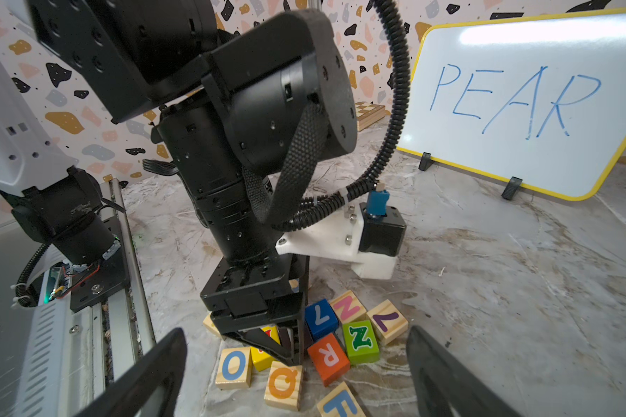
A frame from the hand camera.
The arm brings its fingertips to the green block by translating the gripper 5.9 cm to the right, 12.2 cm down and 7.8 cm forward.
